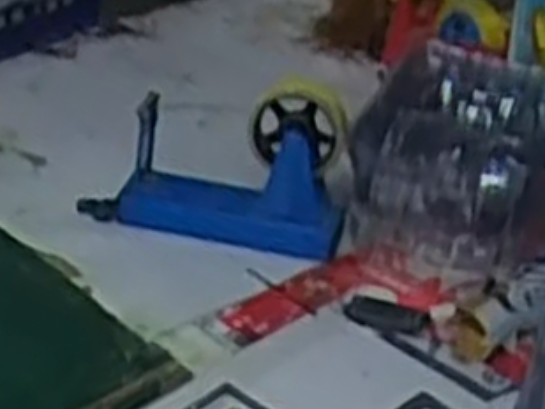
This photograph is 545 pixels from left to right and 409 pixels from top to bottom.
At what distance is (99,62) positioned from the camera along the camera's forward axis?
149.0 centimetres

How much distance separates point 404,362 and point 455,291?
4.97 inches

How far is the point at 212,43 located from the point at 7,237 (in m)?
0.452

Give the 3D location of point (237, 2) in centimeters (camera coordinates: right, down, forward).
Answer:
(-4.3, -24.8, 165.0)

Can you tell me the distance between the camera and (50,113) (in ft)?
4.522

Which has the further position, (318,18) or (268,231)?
(318,18)

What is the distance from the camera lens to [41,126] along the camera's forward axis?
1352mm

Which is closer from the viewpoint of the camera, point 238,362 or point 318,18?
point 238,362

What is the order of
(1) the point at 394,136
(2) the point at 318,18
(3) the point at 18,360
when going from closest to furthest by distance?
(3) the point at 18,360 → (1) the point at 394,136 → (2) the point at 318,18

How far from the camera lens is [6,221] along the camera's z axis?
1.209 m

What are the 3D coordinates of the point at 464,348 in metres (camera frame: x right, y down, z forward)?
(0.156, 0.117, 1.106)

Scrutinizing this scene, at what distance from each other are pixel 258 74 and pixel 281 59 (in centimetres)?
4.4

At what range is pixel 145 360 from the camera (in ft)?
3.498

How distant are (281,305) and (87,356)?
0.178 m

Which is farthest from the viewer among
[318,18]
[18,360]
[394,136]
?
[318,18]

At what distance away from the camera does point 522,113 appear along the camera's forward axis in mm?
1227

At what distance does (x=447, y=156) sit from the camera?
1.204m

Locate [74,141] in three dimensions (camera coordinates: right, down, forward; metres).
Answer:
(-0.197, -0.062, 1.336)

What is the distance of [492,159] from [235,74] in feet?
1.531

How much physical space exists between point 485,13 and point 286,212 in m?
0.412

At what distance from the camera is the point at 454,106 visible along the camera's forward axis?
1242 mm

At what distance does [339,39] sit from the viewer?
1.584 metres
